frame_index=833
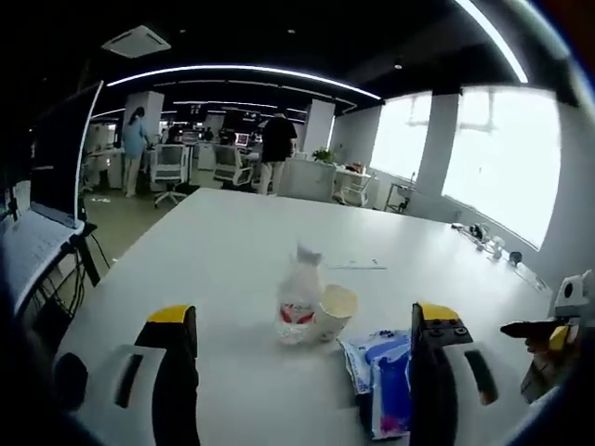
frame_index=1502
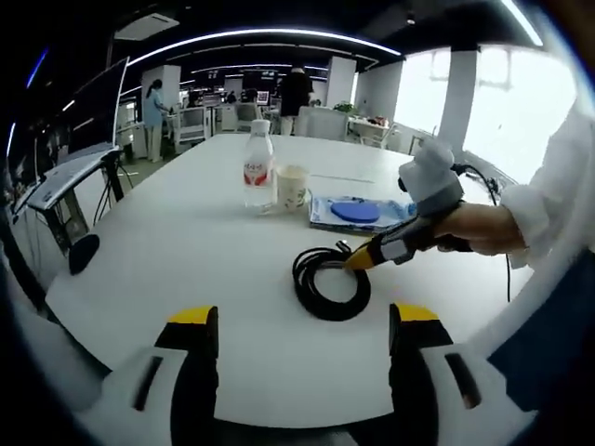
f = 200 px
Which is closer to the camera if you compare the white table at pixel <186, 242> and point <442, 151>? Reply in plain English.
Point <442, 151> is closer.
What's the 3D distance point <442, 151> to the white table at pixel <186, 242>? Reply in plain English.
About 38.5cm, straight-line.
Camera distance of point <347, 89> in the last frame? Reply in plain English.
Its depth is about 474.1cm.
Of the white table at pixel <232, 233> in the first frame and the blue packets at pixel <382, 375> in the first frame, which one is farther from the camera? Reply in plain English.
The white table is the more distant one.
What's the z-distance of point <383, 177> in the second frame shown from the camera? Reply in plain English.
Point <383, 177> in the second frame shown sits about 64.1cm away.
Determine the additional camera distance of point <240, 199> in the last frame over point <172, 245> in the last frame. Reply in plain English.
I'd say 14.4cm.
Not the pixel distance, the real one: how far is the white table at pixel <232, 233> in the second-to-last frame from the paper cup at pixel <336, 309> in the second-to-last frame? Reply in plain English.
Estimated: 41.5cm.
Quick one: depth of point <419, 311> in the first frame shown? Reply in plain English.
Maybe 8.6cm.
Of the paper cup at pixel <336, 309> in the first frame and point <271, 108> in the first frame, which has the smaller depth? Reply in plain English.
That's the paper cup at pixel <336, 309> in the first frame.
